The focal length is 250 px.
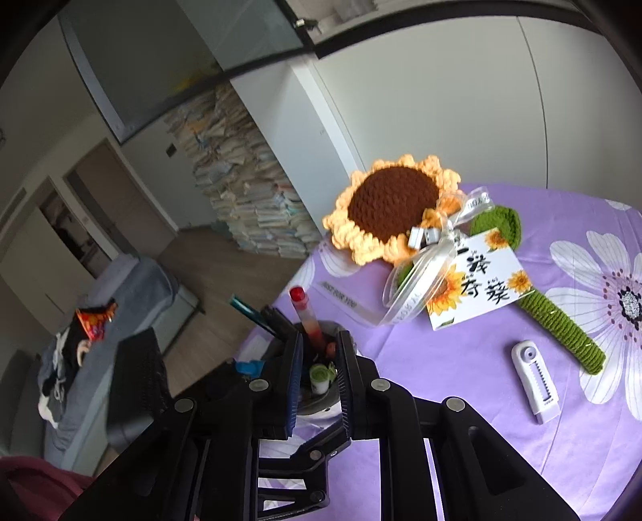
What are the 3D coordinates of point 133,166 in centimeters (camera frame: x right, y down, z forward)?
(-269.0, -156.2, 257.8)

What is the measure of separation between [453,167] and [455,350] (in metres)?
0.509

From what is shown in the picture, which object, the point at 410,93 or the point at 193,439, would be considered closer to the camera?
the point at 193,439

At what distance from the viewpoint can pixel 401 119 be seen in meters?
0.492

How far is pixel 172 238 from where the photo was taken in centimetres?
331.7

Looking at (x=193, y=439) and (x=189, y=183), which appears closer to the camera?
(x=193, y=439)

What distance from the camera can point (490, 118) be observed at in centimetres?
35.8

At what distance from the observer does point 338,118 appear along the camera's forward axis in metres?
0.572

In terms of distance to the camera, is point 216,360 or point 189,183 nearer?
point 216,360

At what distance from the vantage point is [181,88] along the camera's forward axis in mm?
282

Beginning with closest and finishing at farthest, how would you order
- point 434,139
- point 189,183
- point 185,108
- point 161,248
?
point 434,139, point 185,108, point 189,183, point 161,248

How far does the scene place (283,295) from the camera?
36.2cm

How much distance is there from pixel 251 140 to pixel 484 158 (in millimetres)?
798

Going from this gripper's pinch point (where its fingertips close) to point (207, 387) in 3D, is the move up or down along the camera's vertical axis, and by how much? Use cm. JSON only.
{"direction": "down", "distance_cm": 5.7}

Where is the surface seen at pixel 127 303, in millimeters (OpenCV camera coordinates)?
(-1045, 162, 1049)

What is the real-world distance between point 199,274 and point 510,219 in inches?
79.15

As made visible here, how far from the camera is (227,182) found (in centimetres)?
117.4

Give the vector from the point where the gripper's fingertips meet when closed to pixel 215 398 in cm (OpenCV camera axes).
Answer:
(-8.3, 6.3, 3.8)

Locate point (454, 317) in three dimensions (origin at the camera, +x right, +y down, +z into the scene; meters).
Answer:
(0.121, 0.039, 0.195)

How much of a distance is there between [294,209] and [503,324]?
3.186 feet

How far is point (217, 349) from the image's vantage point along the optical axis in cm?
112.7

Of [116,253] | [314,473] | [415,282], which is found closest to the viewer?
[314,473]

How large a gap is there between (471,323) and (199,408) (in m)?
0.234

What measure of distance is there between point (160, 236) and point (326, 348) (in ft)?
12.834

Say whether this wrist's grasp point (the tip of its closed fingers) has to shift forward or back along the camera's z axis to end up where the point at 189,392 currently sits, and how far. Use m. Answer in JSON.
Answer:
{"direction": "forward", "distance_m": 0.040}

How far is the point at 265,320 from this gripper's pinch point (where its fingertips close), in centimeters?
4.0

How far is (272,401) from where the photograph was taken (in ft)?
0.239
